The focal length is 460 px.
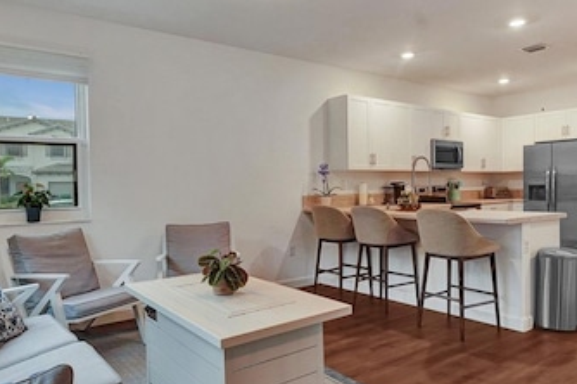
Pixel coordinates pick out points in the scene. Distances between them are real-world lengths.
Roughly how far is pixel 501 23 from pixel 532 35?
1.83 ft

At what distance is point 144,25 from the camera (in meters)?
3.86

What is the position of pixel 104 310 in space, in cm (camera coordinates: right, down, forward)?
(-123, 79, 303)

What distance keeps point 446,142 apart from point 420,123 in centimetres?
54

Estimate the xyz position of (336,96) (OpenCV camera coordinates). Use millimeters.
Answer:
(545, -1127, 5389)

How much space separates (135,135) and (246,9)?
141 centimetres

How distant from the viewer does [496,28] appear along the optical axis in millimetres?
4115

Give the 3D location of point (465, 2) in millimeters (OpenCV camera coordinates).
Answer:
(1332, -1434, 3511)

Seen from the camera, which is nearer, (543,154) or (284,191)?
(284,191)

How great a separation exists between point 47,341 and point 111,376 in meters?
0.53

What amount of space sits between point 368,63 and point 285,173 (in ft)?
5.28

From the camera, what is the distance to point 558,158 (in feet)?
19.8

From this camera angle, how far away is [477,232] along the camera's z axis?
3602 millimetres

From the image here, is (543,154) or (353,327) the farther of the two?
(543,154)

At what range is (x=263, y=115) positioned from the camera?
479 centimetres

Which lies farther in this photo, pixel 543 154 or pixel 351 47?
pixel 543 154

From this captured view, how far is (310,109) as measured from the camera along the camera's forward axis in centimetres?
519

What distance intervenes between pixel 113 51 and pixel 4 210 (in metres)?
1.54

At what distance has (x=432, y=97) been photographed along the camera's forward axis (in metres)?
6.55

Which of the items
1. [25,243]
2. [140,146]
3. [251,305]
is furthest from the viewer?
[140,146]

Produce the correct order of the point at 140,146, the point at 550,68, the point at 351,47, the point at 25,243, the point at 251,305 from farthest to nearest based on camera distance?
the point at 550,68
the point at 351,47
the point at 140,146
the point at 25,243
the point at 251,305

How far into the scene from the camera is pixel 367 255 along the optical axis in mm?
4713

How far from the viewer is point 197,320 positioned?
1.98 meters
